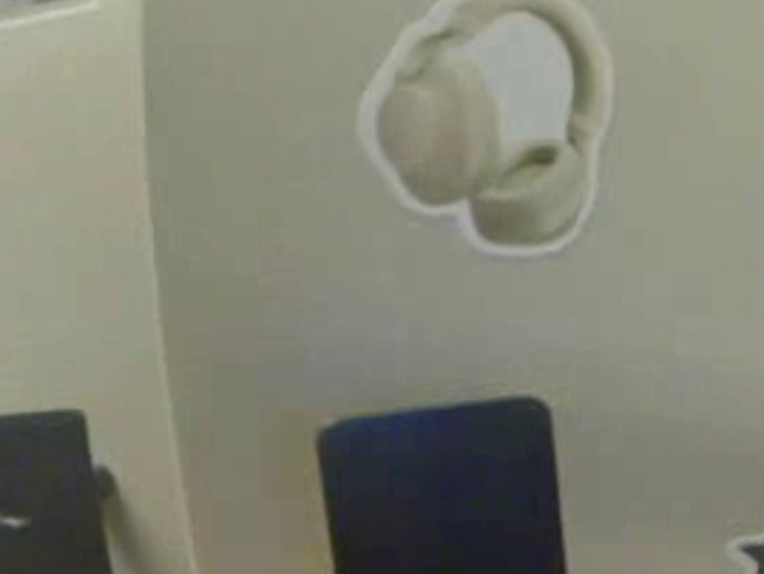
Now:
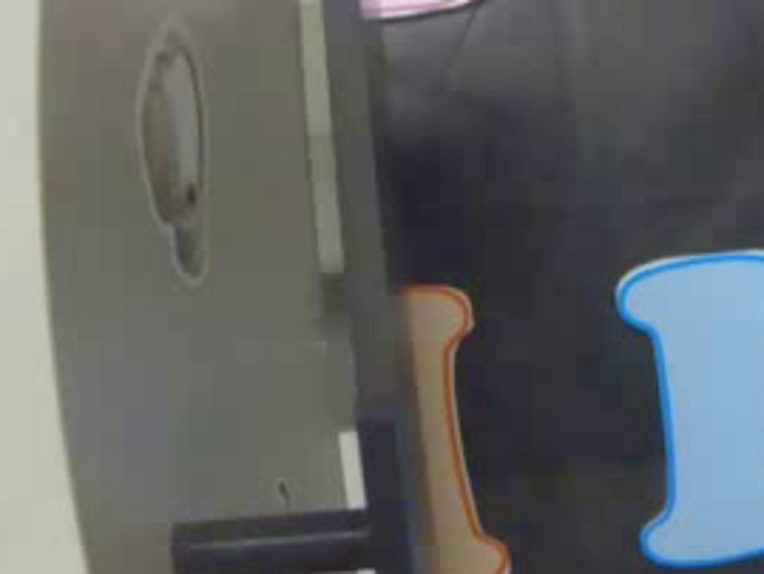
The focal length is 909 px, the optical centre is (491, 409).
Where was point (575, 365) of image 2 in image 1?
out of view
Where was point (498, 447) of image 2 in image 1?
out of view
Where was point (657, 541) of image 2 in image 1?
out of view
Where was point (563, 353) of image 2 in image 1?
out of view
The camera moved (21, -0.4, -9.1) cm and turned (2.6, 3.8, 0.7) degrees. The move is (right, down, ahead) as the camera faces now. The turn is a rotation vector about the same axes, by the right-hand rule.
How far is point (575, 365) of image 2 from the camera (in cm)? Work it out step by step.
Same point in image 1: out of view, so can't triangulate
Depth ~ 71.7 cm
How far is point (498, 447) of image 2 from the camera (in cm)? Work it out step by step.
Same point in image 1: out of view, so can't triangulate
Depth ~ 72.3 cm
